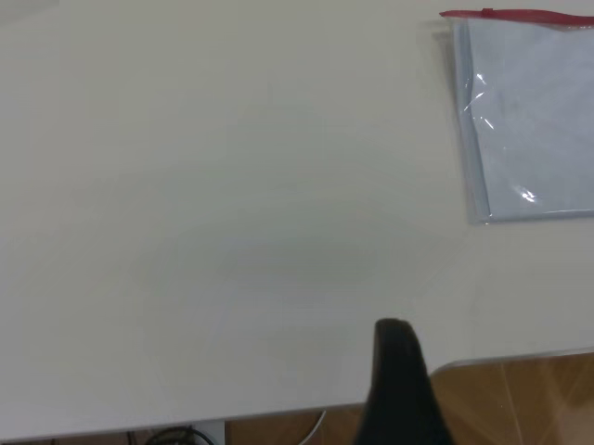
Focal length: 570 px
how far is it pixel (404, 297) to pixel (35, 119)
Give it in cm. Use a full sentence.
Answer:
Pixel (35, 119) lies at a distance from pixel (404, 297) of about 41 centimetres.
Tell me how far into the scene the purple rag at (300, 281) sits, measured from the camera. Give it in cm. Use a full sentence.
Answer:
I don't see any purple rag in this image.
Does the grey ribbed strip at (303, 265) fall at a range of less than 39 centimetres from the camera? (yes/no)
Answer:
I'd need a view that shows the grey ribbed strip, and this one doesn't.
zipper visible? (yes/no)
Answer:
yes
